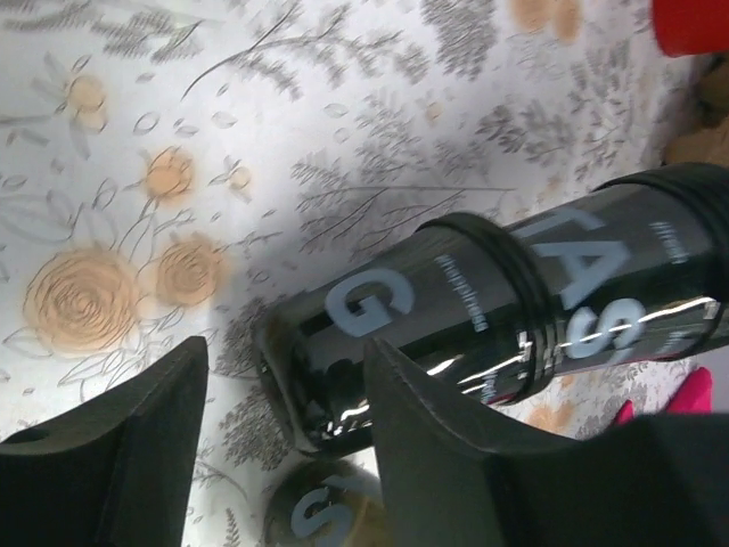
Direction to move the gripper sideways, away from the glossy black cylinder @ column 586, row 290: left.
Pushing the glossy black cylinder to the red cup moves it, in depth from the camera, farther
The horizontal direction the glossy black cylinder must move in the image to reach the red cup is right.
